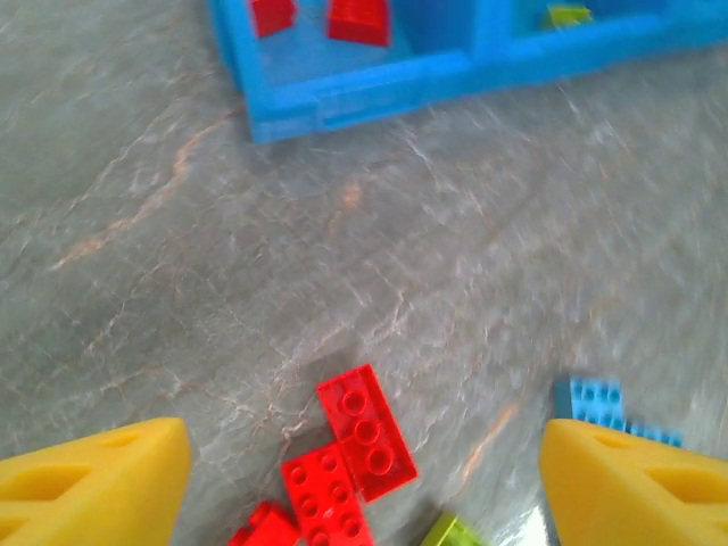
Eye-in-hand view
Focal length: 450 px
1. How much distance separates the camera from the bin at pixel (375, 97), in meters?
about 0.273 meters
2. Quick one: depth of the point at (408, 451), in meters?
about 0.255 meters
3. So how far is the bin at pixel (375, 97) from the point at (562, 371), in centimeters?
about 20.7 centimeters
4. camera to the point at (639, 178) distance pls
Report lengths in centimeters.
about 33.6 centimeters
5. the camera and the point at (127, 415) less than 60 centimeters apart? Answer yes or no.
yes
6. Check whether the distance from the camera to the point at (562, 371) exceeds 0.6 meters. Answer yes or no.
no
